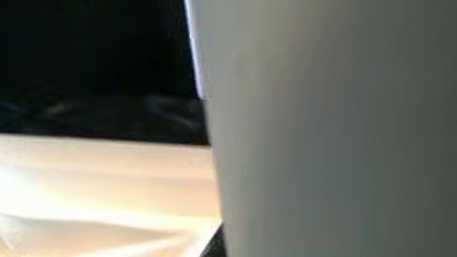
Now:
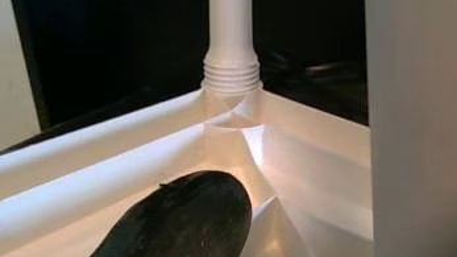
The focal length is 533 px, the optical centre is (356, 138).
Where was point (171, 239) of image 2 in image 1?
out of view
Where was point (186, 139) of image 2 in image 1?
out of view
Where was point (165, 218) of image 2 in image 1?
out of view
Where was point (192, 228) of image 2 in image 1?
out of view
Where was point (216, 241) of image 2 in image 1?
out of view
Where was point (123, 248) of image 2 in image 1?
out of view
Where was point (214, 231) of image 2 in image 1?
out of view
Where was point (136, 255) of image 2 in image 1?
out of view
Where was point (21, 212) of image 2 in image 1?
out of view
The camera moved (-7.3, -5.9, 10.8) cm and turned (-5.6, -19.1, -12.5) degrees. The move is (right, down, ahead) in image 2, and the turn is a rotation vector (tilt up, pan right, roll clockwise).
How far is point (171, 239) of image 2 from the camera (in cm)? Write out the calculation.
In image 1: out of view, so can't triangulate
Estimated depth ~ 7.2 cm
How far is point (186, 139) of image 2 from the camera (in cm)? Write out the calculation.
In image 1: out of view, so can't triangulate
Estimated depth ~ 38.7 cm
